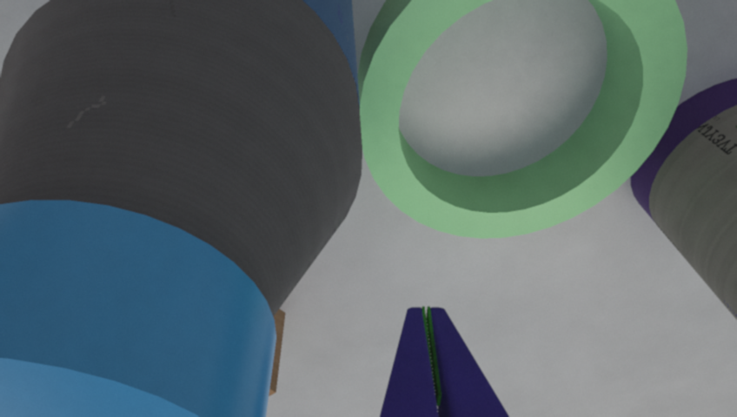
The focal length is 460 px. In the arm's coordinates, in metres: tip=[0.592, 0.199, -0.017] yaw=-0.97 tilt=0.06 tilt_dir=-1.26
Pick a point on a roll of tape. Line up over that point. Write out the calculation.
Roll of tape: at (554, 177)
Spot straight below the gripper: (406, 208)
Gap right in the picture ≈ 0.057 m
Gap up in the picture ≈ 0.005 m
Picture right, in the arm's axes = (cos(yaw), sin(yaw)) = (cos(-0.97), sin(-0.97)) = (0.565, -0.825)
Picture up, in the arm's axes = (-sin(yaw), cos(yaw)) = (0.825, 0.565)
Move = gap right × picture right + gap up × picture up = 0.057 × (0.565, -0.825) + 0.005 × (0.825, 0.565) = (0.036, -0.044) m
Target = tip + move = (0.592, 0.199) + (0.036, -0.044) = (0.628, 0.155) m
Length of the move = √(0.036² + (-0.044)²) = 0.057 m
Already lined up (within 0.02 m)? 0.057 ≥ 0.02, so no
